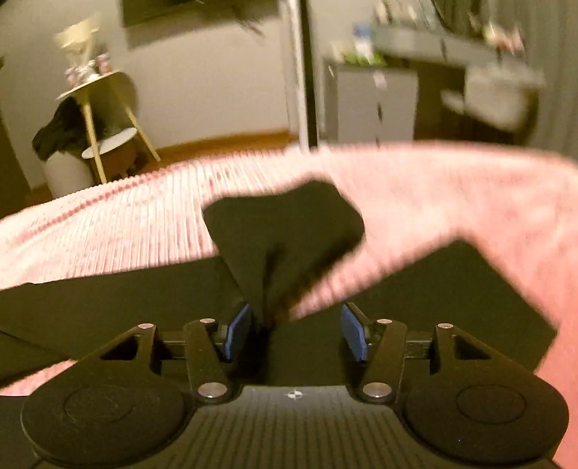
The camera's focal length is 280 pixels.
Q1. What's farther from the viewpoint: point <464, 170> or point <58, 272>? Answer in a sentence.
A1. It's point <464, 170>.

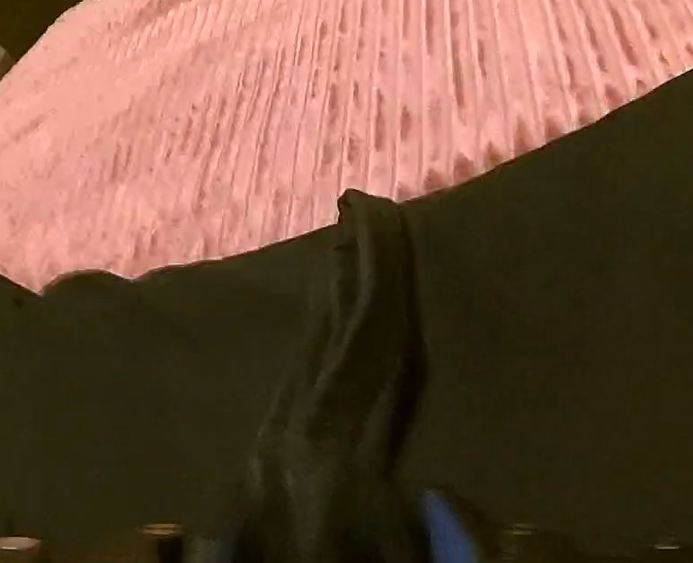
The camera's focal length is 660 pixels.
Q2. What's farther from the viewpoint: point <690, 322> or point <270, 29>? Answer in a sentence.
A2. It's point <270, 29>.

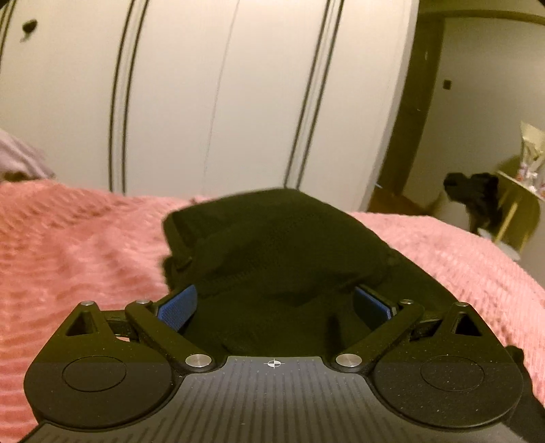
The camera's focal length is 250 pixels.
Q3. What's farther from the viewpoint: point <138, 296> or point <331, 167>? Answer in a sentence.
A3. It's point <331, 167>.

